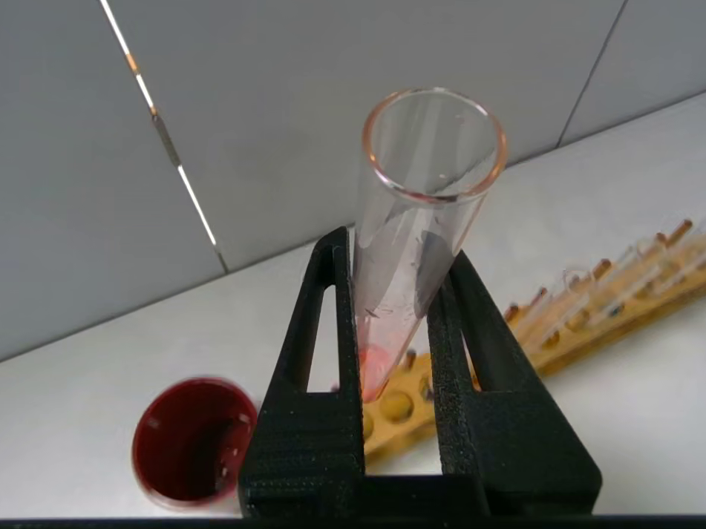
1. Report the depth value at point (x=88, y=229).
Estimated at 35.6 cm.
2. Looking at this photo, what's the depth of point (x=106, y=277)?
Point (x=106, y=277) sits about 40.9 cm away.
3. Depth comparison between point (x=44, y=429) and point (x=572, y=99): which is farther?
I think point (x=572, y=99).
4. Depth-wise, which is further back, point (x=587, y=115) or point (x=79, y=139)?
Point (x=587, y=115) is further.
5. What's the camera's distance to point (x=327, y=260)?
Looks like 12.1 cm.
